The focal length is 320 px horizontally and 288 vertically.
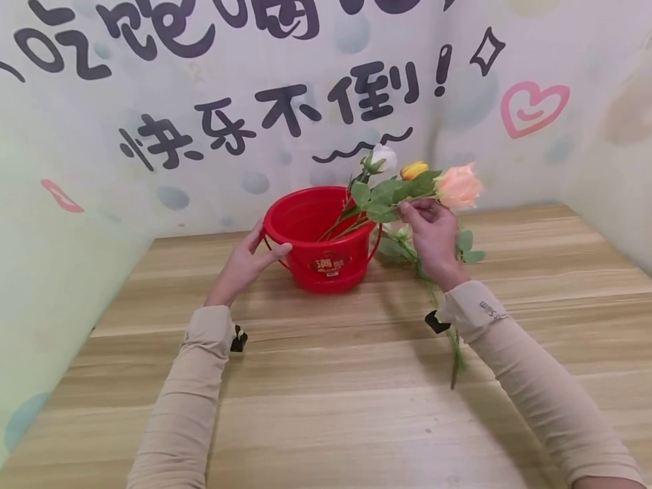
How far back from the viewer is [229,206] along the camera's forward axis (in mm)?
749

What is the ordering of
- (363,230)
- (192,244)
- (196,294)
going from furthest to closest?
(192,244) → (196,294) → (363,230)

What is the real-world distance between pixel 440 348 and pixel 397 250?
23.3 cm

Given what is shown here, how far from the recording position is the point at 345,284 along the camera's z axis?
57.9cm

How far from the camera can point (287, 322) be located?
0.577 meters

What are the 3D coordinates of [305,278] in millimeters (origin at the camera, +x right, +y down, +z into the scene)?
(-36, 66, 577)

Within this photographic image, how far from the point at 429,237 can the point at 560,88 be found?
467 millimetres

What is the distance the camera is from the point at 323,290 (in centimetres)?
58.9

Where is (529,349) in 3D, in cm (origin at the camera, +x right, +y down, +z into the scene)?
(21.9, 12.5, 34.2)

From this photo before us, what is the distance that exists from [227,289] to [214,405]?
0.160 m

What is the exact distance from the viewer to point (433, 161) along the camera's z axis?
0.676 meters

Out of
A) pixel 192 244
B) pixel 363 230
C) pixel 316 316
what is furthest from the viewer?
pixel 192 244

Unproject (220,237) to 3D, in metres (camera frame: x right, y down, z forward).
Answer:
(-0.260, -0.020, 0.808)

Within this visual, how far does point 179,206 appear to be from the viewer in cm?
73.2

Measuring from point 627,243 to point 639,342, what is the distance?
23.6cm

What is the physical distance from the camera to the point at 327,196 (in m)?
0.601

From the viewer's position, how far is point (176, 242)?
79.9 cm

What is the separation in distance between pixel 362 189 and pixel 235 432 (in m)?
0.421

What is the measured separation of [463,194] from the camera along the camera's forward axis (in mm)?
423

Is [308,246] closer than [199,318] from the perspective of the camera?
No

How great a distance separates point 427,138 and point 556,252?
0.351m

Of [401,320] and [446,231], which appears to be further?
[401,320]
